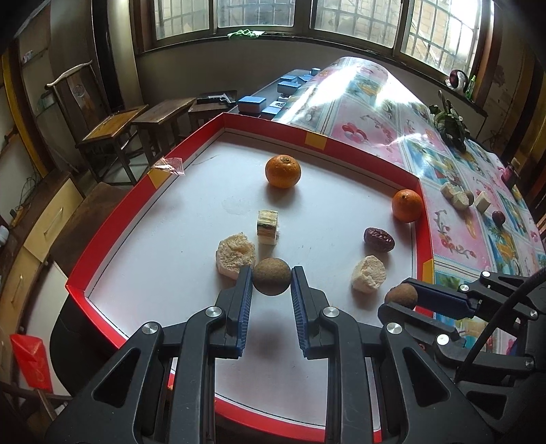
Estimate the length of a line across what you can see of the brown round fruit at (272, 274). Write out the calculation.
Actual span ~ 2.2 cm
Edge pixels: (272, 257), (272, 295)
Span in pixels = 295 - 257 = 38 px
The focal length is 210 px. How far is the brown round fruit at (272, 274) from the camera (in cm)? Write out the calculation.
Distance = focal length * actual span / span in pixels = 210 * 2.2 / 38 = 12.2 cm
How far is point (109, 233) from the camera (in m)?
0.137
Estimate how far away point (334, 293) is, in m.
0.144
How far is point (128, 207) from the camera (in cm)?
15.3
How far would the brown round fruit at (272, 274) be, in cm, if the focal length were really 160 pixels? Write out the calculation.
Distance = focal length * actual span / span in pixels = 160 * 2.2 / 38 = 9.3 cm
